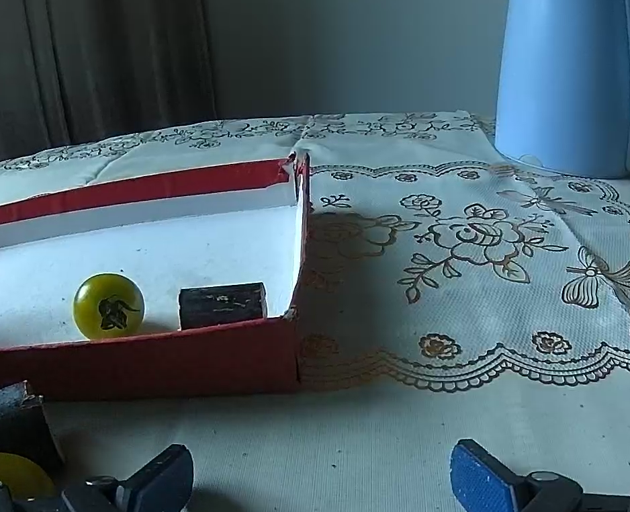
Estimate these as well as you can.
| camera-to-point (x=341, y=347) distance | 21.7 centimetres |
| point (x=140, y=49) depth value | 117.1 centimetres |
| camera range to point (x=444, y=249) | 29.1 centimetres |
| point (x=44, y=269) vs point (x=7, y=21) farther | point (x=7, y=21) |
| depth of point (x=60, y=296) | 27.3 centimetres |
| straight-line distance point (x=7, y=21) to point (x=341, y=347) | 99.5 centimetres |
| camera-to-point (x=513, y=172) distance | 41.7 centimetres |
